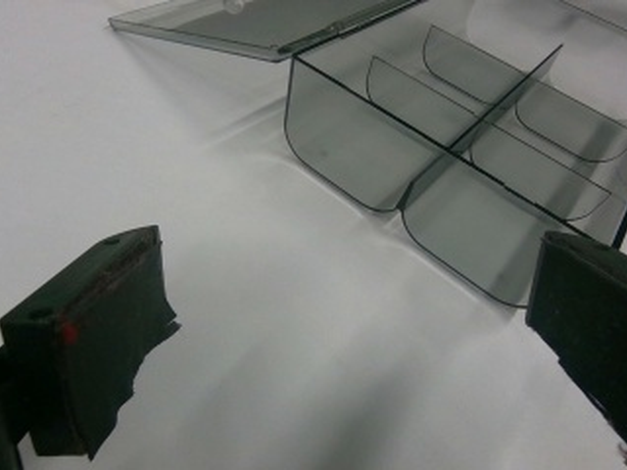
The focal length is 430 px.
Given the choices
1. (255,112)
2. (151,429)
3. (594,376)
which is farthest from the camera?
(255,112)

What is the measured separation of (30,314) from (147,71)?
0.179 meters

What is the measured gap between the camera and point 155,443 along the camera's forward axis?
110 millimetres

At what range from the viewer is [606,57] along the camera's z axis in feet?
0.789

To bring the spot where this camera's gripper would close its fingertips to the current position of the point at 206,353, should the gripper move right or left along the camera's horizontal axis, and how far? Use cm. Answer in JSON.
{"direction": "left", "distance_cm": 4.0}

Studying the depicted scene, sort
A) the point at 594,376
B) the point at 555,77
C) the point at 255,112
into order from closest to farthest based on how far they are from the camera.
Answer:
the point at 594,376 → the point at 255,112 → the point at 555,77

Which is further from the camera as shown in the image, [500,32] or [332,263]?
[500,32]

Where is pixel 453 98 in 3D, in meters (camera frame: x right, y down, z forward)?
(0.078, -0.076, 0.238)

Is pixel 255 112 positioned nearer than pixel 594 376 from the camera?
No

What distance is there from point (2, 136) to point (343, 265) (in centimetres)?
14.4

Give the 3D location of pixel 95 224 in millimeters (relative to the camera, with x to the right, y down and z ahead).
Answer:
(-77, -4, 148)

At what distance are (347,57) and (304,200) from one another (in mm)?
67

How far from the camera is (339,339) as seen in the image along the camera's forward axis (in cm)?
13.8

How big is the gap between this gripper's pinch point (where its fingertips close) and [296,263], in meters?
0.042

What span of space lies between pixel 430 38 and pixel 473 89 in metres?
0.038

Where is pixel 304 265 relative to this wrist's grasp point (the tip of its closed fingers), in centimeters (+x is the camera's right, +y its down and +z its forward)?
(-1.1, 0.3, 3.9)

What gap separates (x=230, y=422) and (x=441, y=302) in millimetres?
83

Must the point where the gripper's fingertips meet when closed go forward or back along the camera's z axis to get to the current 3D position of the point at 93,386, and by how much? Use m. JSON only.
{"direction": "back", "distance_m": 0.048}

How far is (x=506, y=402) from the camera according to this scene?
0.135 m

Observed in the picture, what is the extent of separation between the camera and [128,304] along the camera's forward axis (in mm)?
77

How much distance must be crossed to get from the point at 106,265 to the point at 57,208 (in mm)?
94

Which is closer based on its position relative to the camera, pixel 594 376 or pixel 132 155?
pixel 594 376

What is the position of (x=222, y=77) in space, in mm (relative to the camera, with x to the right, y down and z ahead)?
(-46, -80, 215)

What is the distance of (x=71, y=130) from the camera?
17.5 centimetres

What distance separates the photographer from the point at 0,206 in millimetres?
146

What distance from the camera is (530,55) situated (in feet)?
0.869

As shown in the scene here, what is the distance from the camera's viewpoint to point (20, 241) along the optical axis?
13.9cm
